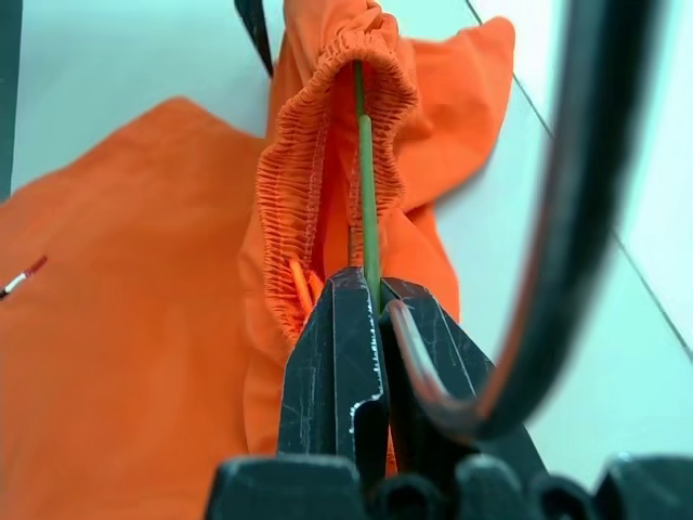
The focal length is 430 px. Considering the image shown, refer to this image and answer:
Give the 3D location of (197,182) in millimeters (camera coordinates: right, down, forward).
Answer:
(-93, -49, 275)

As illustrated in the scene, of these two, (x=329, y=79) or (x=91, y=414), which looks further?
(x=91, y=414)

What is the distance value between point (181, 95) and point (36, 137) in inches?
3.88

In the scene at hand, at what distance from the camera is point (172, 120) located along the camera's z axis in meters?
0.292

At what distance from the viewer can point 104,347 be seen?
0.211 metres

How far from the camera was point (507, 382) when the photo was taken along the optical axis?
0.203ft

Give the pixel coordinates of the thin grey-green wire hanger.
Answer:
(369, 184)

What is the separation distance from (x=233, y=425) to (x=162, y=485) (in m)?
0.037

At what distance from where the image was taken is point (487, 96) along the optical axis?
0.267 metres

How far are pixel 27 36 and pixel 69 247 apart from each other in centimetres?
19.8

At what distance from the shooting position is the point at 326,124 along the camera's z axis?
0.125 meters

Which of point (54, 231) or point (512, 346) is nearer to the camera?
point (512, 346)

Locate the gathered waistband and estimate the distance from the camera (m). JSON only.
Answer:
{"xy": [314, 184], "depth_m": 0.129}

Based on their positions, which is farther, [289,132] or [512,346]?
[289,132]

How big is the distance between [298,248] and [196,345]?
0.117 metres

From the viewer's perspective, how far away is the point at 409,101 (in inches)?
4.91

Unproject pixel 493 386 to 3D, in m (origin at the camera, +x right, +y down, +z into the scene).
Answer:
(0.022, 0.019, 0.063)

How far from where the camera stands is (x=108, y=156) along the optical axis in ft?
0.912

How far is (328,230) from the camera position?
136 millimetres
